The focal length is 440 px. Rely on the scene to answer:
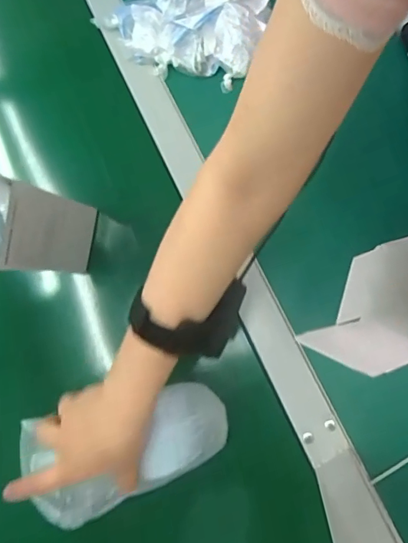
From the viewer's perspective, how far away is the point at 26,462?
1.682 ft

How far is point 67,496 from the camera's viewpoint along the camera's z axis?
18.95 inches

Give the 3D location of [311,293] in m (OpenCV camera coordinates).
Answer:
(0.129, 0.019, 0.524)

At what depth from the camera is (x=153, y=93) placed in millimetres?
538

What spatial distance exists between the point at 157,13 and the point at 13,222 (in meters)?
0.32

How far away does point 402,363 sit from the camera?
29.9 cm

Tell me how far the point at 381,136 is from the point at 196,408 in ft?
1.12

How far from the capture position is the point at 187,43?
0.50 metres

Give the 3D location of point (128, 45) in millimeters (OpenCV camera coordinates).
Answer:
(-93, -284, 509)

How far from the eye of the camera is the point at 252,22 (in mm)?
491

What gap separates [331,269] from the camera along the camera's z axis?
51.8cm

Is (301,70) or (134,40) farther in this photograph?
(134,40)

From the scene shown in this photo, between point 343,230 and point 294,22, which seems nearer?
point 294,22

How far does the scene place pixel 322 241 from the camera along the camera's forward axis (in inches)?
20.30

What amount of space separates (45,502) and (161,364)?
0.640 ft

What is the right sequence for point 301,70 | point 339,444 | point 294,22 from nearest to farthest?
point 294,22 → point 301,70 → point 339,444

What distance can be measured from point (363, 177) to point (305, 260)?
11.9 cm

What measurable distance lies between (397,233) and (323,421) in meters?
0.21

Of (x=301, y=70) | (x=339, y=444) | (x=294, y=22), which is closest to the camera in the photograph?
(x=294, y=22)

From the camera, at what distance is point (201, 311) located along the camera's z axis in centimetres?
36.2

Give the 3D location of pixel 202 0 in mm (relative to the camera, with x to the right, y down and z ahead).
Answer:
(-3, -335, 480)

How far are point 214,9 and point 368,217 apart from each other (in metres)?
0.32
